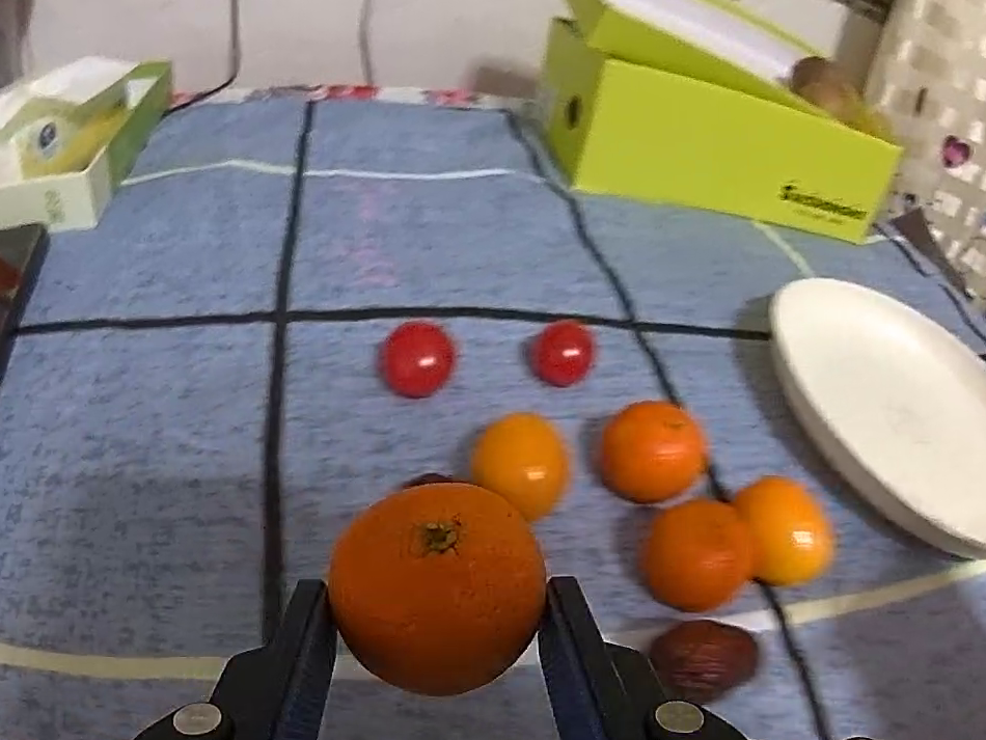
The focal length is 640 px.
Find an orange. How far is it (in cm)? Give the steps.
Pixel: (438, 574)
Edge pixels: (338, 626), (539, 551)
Span in the image = √((539 − 338)² + (626 − 551)²) = 215 px
Real span ≈ 3.8 cm
Distance = focal length × real span / span in the image = 640 × 3.8 / 215 = 11.3 cm
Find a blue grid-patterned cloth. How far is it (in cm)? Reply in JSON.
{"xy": [58, 587], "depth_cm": 16.8}
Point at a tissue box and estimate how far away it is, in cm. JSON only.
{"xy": [58, 199], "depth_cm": 29.3}
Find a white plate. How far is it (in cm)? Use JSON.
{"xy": [916, 423], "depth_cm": 26.4}
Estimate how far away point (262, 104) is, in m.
0.457
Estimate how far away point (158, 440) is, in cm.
21.3
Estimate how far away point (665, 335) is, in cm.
29.1
